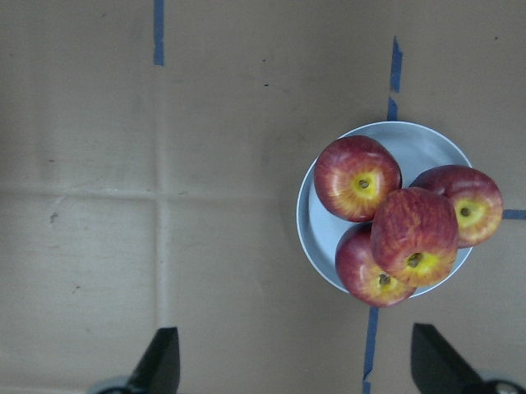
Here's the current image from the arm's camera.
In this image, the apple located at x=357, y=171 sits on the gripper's right.
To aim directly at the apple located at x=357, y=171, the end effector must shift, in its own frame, up.
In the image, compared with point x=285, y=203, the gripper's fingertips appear lower.
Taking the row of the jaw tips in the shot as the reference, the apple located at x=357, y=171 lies above it.
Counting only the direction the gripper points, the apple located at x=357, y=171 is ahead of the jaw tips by 16.7 cm.
